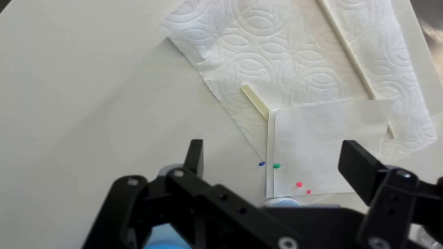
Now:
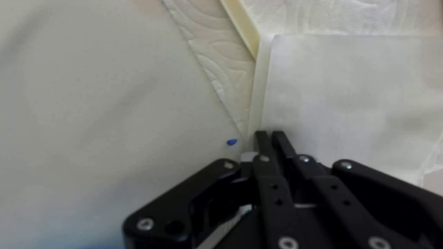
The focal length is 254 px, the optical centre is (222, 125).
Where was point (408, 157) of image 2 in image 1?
hidden
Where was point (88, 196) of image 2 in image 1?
hidden
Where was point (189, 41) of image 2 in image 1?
[231, 116]
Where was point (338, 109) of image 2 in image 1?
[316, 141]
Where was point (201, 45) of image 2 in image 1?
[238, 117]
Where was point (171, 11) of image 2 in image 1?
[222, 103]
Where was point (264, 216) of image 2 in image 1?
on the gripper
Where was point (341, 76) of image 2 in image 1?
[315, 124]
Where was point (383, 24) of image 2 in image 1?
[333, 97]
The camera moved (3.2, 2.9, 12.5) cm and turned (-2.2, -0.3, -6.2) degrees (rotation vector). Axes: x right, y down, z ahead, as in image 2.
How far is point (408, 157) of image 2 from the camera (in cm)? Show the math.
Same point in image 1: hidden, so can't triangulate
Depth ~ 18.4 cm
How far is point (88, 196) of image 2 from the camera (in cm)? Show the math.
Same point in image 1: hidden, so can't triangulate
Depth ~ 19.8 cm
